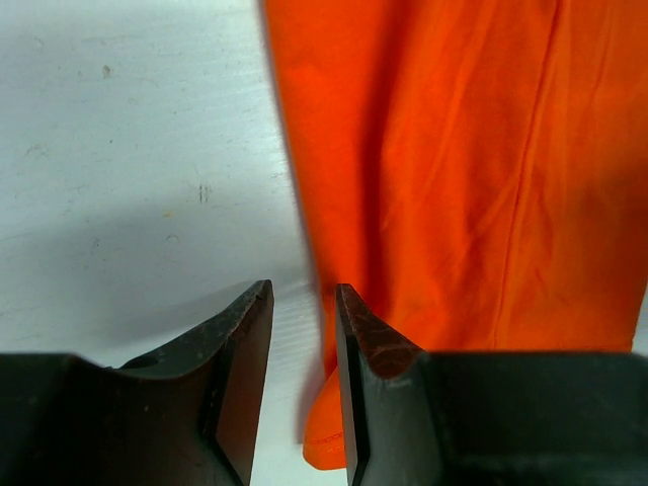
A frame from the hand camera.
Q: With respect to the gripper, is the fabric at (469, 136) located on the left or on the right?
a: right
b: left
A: a
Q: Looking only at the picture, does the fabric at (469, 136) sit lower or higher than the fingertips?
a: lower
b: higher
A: b
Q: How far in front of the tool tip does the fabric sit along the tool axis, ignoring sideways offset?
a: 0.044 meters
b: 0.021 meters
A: a
